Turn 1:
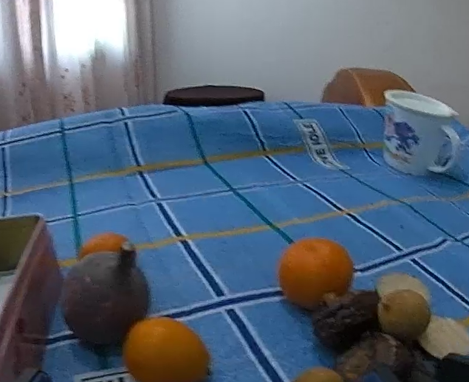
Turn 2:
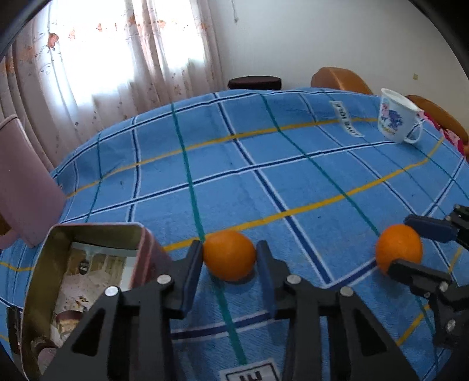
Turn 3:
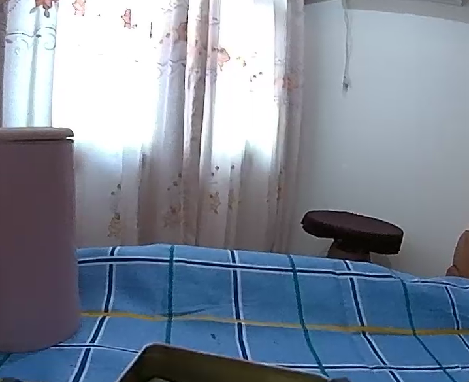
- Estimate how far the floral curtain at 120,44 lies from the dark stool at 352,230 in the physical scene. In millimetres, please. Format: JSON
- {"estimate_mm": 1518}
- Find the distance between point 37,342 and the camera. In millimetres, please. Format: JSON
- {"estimate_mm": 332}
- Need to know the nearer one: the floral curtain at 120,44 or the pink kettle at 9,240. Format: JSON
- {"estimate": "pink kettle"}
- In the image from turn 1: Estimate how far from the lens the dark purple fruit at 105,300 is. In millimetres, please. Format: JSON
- {"estimate_mm": 166}
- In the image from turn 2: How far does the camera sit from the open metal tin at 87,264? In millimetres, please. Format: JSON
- {"estimate_mm": 141}
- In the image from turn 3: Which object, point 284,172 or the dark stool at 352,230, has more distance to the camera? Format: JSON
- {"estimate": "point 284,172"}
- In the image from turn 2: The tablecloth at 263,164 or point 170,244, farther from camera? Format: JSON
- {"estimate": "tablecloth at 263,164"}
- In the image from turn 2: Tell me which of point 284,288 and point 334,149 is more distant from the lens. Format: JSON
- {"estimate": "point 334,149"}
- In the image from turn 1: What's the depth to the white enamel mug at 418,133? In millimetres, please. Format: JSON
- {"estimate_mm": 438}
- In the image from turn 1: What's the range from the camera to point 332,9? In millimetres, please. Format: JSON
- {"estimate_mm": 2265}
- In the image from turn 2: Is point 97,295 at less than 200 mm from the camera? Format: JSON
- {"estimate": true}
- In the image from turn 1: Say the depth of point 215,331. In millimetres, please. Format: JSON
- {"estimate_mm": 195}
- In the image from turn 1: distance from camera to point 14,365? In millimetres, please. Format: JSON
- {"estimate_mm": 131}
